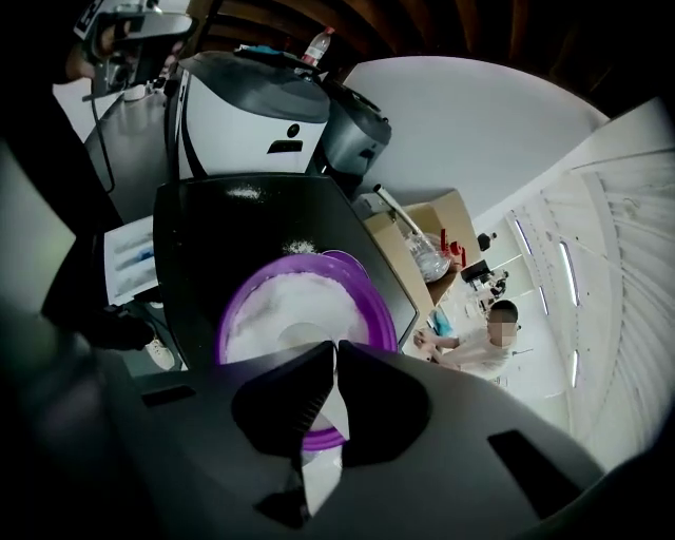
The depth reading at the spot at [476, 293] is 164.0 inches.
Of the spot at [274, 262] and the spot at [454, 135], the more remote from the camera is the spot at [454, 135].
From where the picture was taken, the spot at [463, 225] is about 37.7 inches away.
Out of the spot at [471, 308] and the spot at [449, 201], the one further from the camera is the spot at [471, 308].
